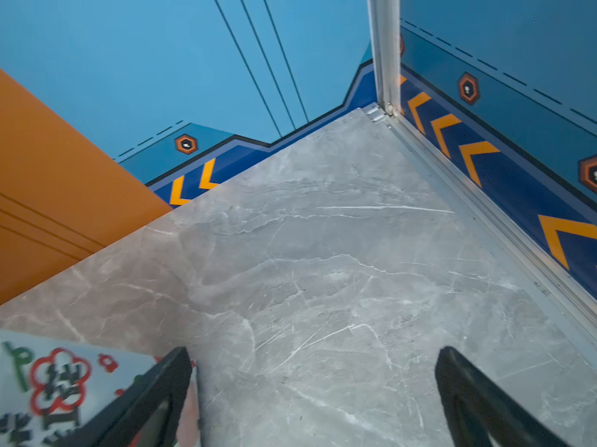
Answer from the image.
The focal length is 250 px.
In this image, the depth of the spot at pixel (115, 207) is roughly 0.609 m.
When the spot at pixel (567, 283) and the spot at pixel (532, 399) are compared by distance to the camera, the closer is the spot at pixel (532, 399).
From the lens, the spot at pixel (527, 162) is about 0.322 m away.
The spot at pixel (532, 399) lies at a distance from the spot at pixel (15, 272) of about 1.019 m.
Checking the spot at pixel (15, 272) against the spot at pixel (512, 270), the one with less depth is the spot at pixel (512, 270).
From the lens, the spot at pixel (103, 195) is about 0.578 m away.
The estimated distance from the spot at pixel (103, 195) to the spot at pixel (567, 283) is 0.849 m.
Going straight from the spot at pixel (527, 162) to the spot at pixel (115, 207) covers 0.789 m.
